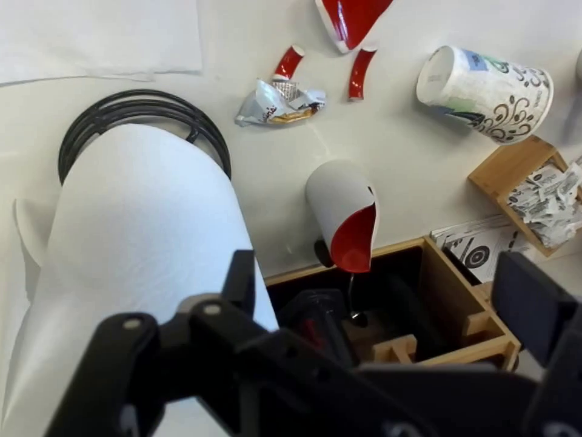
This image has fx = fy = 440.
Find the depth of the spot at pixel (433, 94). In centimeters, please.
Answer:
about 44.9cm
Let me know whether the wooden organizer @ (443, 292) is farther from the camera than 33cm. True or false?
Answer:
true
Estimate how far from the lens the spot at pixel (62, 406) is. In centimeters, please.
Answer:
about 8.3cm
quick check: the spot at pixel (299, 229) or the spot at pixel (54, 186) closer to cam?
Answer:
the spot at pixel (54, 186)
The spot at pixel (299, 229) is how far from the wooden organizer @ (443, 292)? In centimeters, please.
Answer:
about 22.1cm
Q: distance between the spot at pixel (425, 204) and the spot at pixel (461, 231)? In centimeters, please.
Answer:
about 9.2cm
The spot at pixel (62, 406) is how far from the spot at pixel (433, 94)? In centimeters, please.
Answer:
about 44.1cm
From where this photo was taken, how far away is the spot at pixel (162, 269)? In centimeters, please.
Answer:
about 23.7cm
